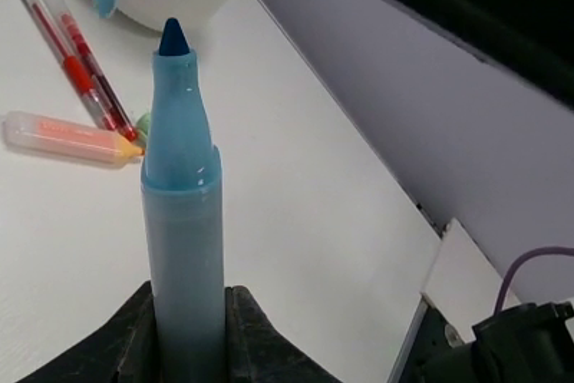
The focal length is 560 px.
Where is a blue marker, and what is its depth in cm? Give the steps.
Location: (180, 174)
Endpoints: (149, 250), (221, 246)
Size in pixels = √((221 - 149)² + (250 - 246)²) = 72 px
Real size ≈ 1.3 cm
Depth = focal length × real size / size in pixels = 560 × 1.3 / 72 = 10.1 cm
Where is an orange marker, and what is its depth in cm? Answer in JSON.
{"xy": [27, 131], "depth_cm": 35.8}
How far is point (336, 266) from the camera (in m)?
0.528
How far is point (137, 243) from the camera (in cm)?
38.7
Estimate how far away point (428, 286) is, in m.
0.615
